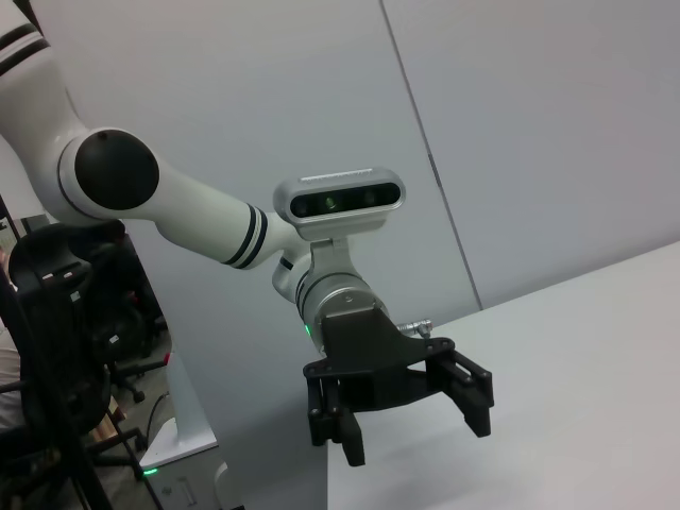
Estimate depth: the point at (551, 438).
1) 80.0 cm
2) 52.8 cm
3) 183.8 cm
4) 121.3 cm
2
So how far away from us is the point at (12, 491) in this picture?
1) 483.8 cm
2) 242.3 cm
2
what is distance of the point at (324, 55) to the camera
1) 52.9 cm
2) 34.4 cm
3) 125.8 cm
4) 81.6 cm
4
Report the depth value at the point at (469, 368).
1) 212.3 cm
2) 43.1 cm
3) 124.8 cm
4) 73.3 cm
2
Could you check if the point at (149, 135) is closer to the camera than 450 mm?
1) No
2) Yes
1
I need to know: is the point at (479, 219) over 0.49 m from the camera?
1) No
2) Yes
2
